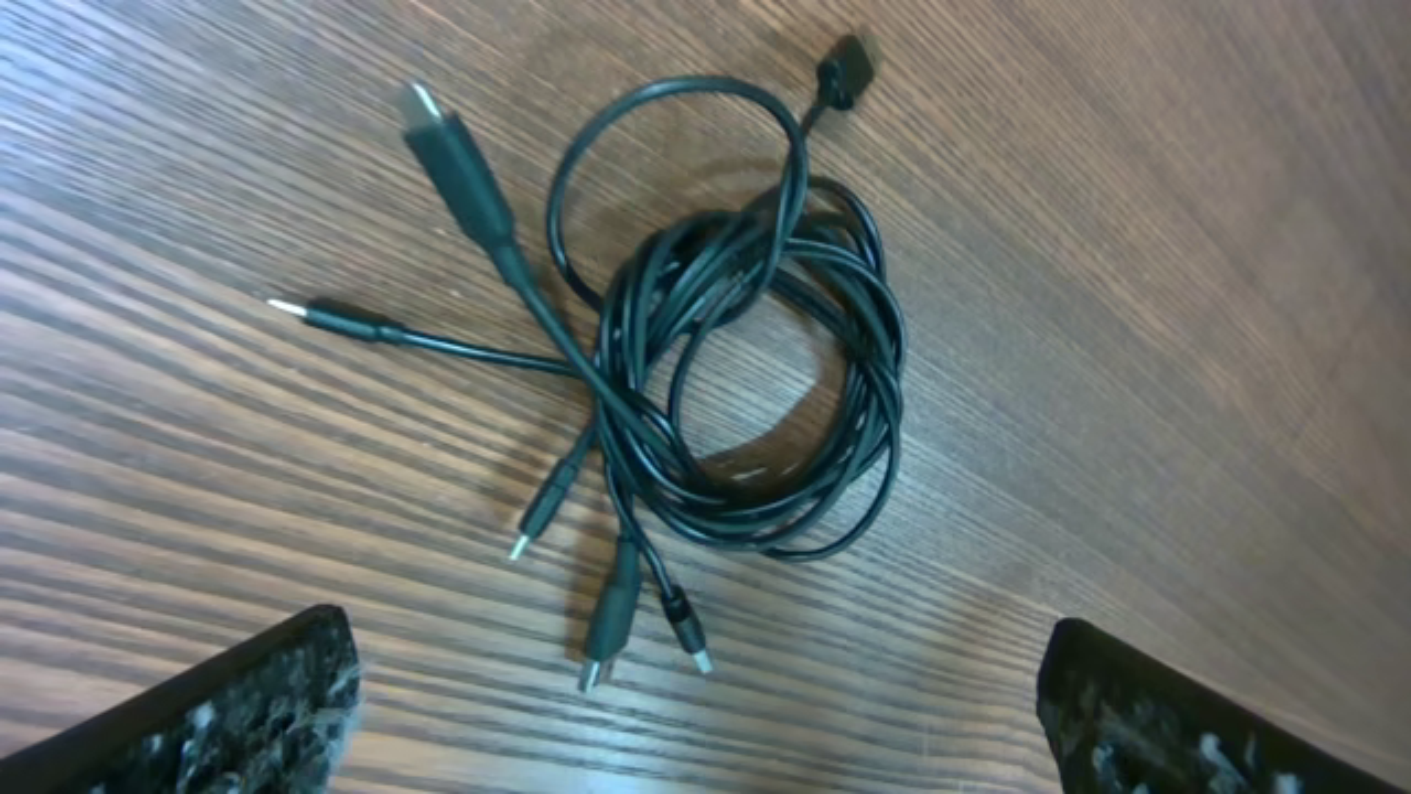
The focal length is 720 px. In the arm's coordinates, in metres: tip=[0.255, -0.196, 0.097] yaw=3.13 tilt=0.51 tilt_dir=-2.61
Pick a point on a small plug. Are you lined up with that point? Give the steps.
Small plug: at (609, 625)
Spot straight below the gripper: (524, 445)
Gap right in the picture ≈ 0.021 m
Gap up in the picture ≈ -0.054 m
Picture right, in the arm's axes = (cos(yaw), sin(yaw)) = (cos(3.13), sin(3.13)) = (-1.000, 0.012)
Picture up, in the arm's axes = (-sin(yaw), cos(yaw)) = (-0.012, -1.000)
Move = gap right × picture right + gap up × picture up = 0.021 × (-1.000, 0.012) + (-0.054) × (-0.012, -1.000) = (-0.020, 0.054) m
Target = tip + move = (0.255, -0.196) + (-0.020, 0.054) = (0.235, -0.142) m
Length of the move = √((-0.020)² + 0.054²) = 0.058 m
Lined up (within 0.02 m)? 0.058 ≥ 0.02, so no
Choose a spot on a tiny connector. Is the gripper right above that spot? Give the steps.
Tiny connector: at (849, 62)
Spot straight below the gripper: (524, 445)
Gap right in the picture ≈ 0.090 m
Gap up in the picture ≈ 0.105 m
Picture right, in the arm's axes = (cos(yaw), sin(yaw)) = (cos(3.13), sin(3.13)) = (-1.000, 0.012)
Picture up, in the arm's axes = (-sin(yaw), cos(yaw)) = (-0.012, -1.000)
Move = gap right × picture right + gap up × picture up = 0.090 × (-1.000, 0.012) + 0.105 × (-0.012, -1.000) = (-0.091, -0.104) m
Target = tip + move = (0.255, -0.196) + (-0.091, -0.104) = (0.164, -0.300) m
Length of the move = √((-0.091)² + (-0.104)²) = 0.138 m
Lined up (within 0.02 m)? 0.138 ≥ 0.02, so no
